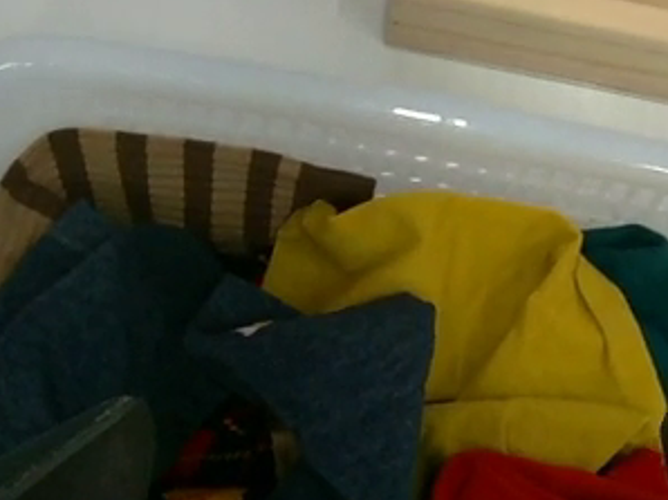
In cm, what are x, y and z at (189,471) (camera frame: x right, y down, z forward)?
(-5.5, 8.6, 33.7)

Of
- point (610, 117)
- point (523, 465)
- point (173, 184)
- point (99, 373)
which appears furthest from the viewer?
point (610, 117)

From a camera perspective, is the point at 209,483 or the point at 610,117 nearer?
the point at 209,483

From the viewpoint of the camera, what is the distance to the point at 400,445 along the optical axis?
0.266m

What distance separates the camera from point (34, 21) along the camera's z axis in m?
0.427

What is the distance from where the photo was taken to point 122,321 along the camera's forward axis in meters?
0.314

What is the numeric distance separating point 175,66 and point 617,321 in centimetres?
18.2

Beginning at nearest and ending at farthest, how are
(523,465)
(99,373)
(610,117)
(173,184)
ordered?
(523,465), (99,373), (173,184), (610,117)

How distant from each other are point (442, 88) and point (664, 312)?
0.155m

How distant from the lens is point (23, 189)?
323 millimetres

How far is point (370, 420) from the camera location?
26.7 centimetres

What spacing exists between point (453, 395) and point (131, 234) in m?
0.130

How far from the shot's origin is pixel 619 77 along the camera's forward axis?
41.3cm

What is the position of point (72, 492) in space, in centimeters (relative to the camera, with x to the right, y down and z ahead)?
(-3.5, 3.2, 11.6)

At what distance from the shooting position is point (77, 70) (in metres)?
0.307

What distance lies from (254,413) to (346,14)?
20.7 centimetres

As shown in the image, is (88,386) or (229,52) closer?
(88,386)

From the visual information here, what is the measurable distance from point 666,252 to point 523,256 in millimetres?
56

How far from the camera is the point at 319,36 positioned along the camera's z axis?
1.415 feet

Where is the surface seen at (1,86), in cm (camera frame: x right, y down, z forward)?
(-11.1, -5.4, 30.3)

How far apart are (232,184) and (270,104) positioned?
44 mm

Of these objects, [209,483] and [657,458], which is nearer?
[657,458]

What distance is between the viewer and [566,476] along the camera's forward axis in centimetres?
28.7
